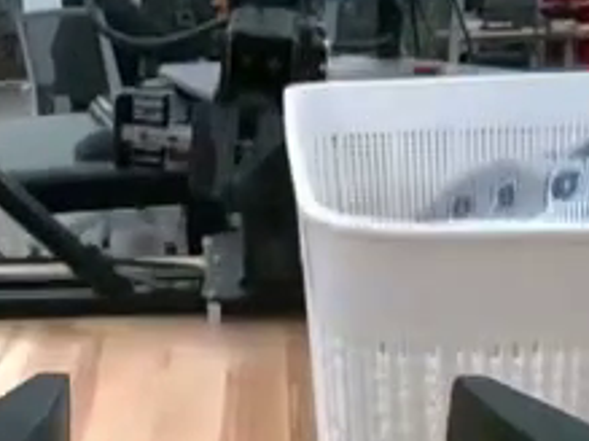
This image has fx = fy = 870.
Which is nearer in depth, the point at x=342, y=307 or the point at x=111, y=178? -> point at x=342, y=307
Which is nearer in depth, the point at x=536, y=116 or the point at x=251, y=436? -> point at x=536, y=116
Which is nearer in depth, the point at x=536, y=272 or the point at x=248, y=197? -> point at x=536, y=272
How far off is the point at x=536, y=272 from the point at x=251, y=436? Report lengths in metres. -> 0.404
